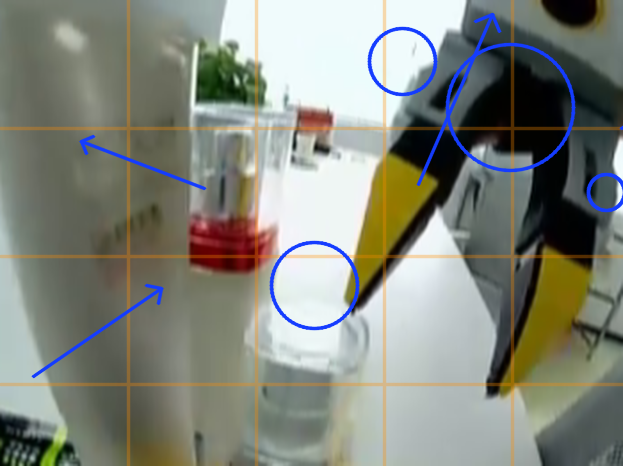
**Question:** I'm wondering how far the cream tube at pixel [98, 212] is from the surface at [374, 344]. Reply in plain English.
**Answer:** In the real scene, the surface at [374, 344] and the cream tube at pixel [98, 212] are separated by 27.2 cm, point to point.

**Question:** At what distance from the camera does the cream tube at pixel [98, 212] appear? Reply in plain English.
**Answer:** The camera sees the cream tube at pixel [98, 212] at a depth of 5.5 cm.

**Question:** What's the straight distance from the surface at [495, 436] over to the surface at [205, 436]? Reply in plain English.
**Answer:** Taking depth into account, the surface at [495, 436] and the surface at [205, 436] are 20.0 cm apart.

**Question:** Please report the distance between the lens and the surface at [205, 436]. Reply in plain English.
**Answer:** The camera sees the surface at [205, 436] at a depth of 13.0 cm.

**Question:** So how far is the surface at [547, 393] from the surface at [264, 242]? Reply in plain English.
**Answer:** A string stretched from the surface at [547, 393] to the surface at [264, 242] would measure 201.8 cm.

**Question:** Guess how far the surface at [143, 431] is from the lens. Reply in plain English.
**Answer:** From the viewpoint of this photo, the surface at [143, 431] is 7.5 cm away.

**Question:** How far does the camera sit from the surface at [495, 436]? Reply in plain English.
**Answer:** The picture puts the surface at [495, 436] at a depth of 21.1 cm.

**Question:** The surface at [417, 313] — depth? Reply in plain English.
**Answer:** The camera's distance to the surface at [417, 313] comes out to 35.8 cm.

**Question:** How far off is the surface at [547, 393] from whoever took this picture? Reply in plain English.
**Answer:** The camera is separated from the surface at [547, 393] by 151.6 cm.

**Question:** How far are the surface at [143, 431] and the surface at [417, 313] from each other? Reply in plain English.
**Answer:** Measured point to point, the surface at [143, 431] and the surface at [417, 313] are 32.1 cm apart.

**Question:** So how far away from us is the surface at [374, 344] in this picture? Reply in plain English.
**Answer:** The distance between the lens and the surface at [374, 344] is 29.5 cm.

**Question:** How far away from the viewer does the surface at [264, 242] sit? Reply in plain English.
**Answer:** Seen from the camera, the surface at [264, 242] lies at a depth of 11.7 cm.

